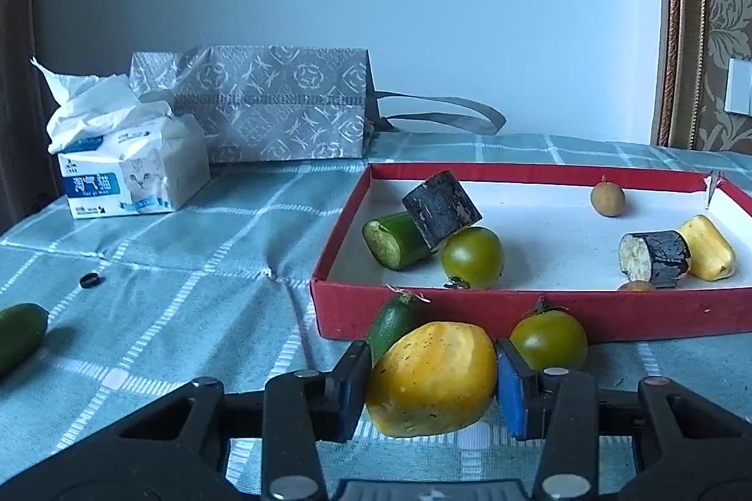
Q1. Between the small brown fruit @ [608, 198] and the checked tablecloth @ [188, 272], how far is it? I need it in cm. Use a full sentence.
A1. The straight-line distance between the checked tablecloth @ [188, 272] and the small brown fruit @ [608, 198] is 32 centimeters.

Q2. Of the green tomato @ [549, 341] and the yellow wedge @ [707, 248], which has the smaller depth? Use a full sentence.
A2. For the green tomato @ [549, 341] versus the yellow wedge @ [707, 248], closer to the camera is the green tomato.

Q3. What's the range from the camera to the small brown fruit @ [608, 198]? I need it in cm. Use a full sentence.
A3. The small brown fruit @ [608, 198] has a depth from the camera of 35 centimeters.

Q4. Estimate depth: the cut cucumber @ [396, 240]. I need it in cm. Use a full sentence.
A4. Looking through the camera, the cut cucumber @ [396, 240] is about 28 centimeters away.

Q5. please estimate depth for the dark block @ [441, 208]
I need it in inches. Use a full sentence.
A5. From the lens, the dark block @ [441, 208] is about 10 inches away.

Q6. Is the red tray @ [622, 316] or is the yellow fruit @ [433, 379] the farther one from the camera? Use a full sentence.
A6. In terms of distance to the camera, between the red tray @ [622, 316] and the yellow fruit @ [433, 379] the larger belongs to the red tray.

